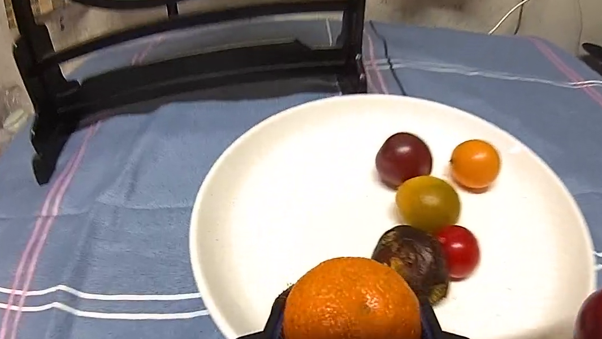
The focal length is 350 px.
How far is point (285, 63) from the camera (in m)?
0.310
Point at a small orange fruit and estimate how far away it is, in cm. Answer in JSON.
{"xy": [473, 161], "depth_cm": 23.5}
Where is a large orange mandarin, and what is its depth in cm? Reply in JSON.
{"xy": [351, 314], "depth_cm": 9.1}
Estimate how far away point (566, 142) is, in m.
0.321
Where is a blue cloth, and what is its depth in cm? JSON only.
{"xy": [109, 307], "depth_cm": 17.6}
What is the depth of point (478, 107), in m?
0.351
